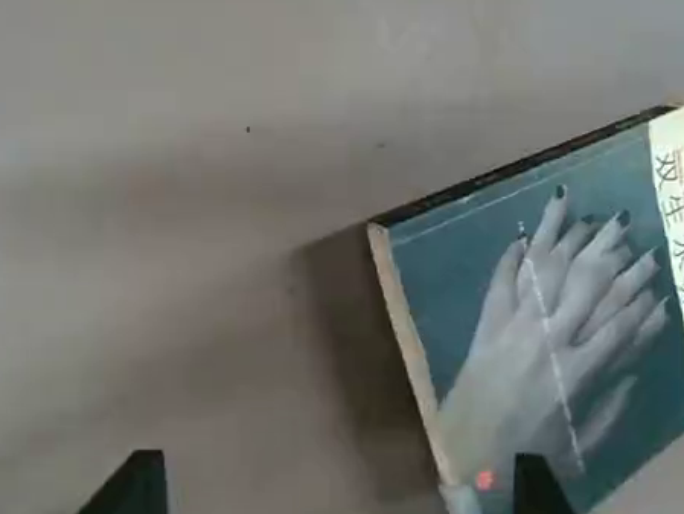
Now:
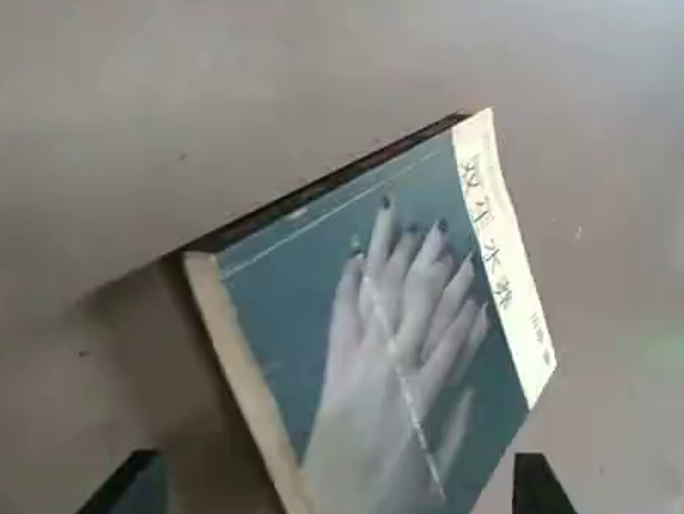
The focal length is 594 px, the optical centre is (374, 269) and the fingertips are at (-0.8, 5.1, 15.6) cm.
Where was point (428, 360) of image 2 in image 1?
[586, 342]
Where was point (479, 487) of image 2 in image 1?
[628, 469]
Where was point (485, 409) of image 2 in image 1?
[648, 400]
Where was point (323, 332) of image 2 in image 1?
[478, 300]
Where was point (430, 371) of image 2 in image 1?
[586, 352]
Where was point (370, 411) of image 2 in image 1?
[514, 376]
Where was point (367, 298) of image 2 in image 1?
[526, 277]
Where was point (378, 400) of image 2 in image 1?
[524, 368]
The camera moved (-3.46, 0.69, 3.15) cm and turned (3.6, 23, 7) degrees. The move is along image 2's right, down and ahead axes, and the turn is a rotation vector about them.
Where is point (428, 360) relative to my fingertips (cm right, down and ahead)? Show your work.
In image 1: (586, 342)
Lens distortion: small
With the camera's turn undone = (586, 342) rotated by (-3.6, -23, -7) degrees = (349, 364)
Parallax in x = 349 - 428 = -79 px
Pixels from centre = 349 - 374 = -25 px
Depth = (focal length × move right - pixels from centre × move ahead) / parallax = (594 × (-3.46) - (-25) × 3.15) / (-79) = (-2055.24 - (-78.75)) / (-79) = -1976.49 / (-79) = 25.0 cm
Right of the camera = (x - centre x) × depth / focal length = (428 - 374) × 25.0 / 594 = 2.3 cm
Down from the camera = (y - centre y) × depth / focal length = (360 - 269) × 25.0 / 594 = 3.8 cm
From the fingertips = (right, down, depth) - fingertips = (2.3, 3.8, 25.0) - (-0.8, 5.1, 15.6) = (3.1, -1.3, 9.4) cm
If I closed now, would that point be between the fingertips? no
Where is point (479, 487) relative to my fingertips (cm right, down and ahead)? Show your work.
In image 1: (628, 469)
Lens distortion: small
With the camera's turn undone = (628, 469) rotated by (-3.6, -23, -7) degrees = (401, 475)
Parallax in x = 401 - 479 = -78 px
Pixels from centre = 401 - 374 = 27 px
Depth = (focal length × move right - pixels from centre × move ahead) / parallax = (594 × (-3.46) - 27 × 3.15) / (-78) = (-2055.24 - 85.05) / (-78) = -2140.29 / (-78) = 27.4 cm
Right of the camera = (x - centre x) × depth / focal length = (479 - 374) × 27.4 / 594 = 4.8 cm
Down from the camera = (y - centre y) × depth / focal length = (487 - 269) × 27.4 / 594 = 10.1 cm
From the fingertips = (right, down, depth) - fingertips = (4.8, 10.1, 27.4) - (-0.8, 5.1, 15.6) = (5.6, 5.0, 11.8) cm
If I closed now, would that point be between the fingertips? no
